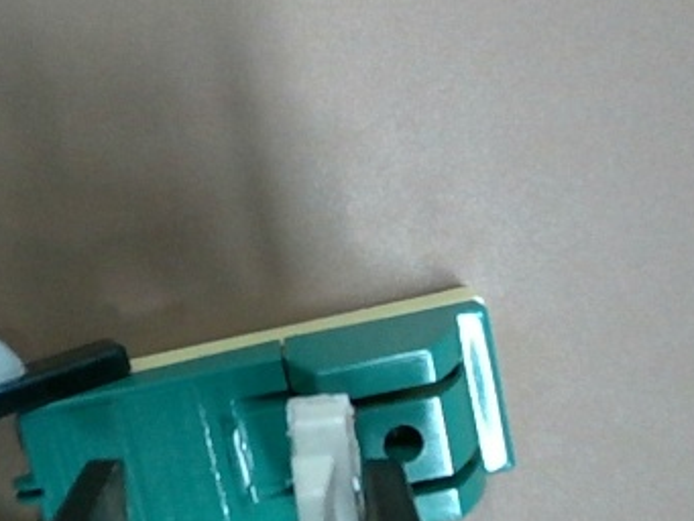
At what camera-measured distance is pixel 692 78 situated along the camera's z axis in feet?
0.74

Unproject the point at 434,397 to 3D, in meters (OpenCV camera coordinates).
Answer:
(0.019, 0.031, 0.181)

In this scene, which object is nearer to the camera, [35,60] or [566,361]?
[35,60]

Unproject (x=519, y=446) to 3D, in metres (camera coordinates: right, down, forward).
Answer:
(0.049, 0.054, 0.234)

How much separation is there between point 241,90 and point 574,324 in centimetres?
11.6

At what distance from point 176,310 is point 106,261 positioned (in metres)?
0.02

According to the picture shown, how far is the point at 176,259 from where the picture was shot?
218 mm

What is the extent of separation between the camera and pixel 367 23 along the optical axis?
0.22 m

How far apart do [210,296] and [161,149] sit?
0.142ft

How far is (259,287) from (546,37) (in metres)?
0.11

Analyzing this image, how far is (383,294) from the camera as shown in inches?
8.86

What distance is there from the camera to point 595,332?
0.761ft

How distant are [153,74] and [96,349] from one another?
0.250 ft

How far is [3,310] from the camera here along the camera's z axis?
0.22 metres

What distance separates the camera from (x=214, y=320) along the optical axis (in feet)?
0.73

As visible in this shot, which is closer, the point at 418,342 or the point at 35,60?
the point at 418,342

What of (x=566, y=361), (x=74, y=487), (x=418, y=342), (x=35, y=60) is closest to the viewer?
(x=74, y=487)

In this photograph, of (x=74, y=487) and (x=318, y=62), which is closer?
(x=74, y=487)

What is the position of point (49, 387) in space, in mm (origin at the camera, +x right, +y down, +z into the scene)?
(-74, 32, 191)

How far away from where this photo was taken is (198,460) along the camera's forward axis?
0.19 metres

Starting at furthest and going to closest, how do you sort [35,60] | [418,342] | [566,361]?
[566,361]
[35,60]
[418,342]

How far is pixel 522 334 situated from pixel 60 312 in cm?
13.1

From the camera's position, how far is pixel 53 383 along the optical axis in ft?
0.63
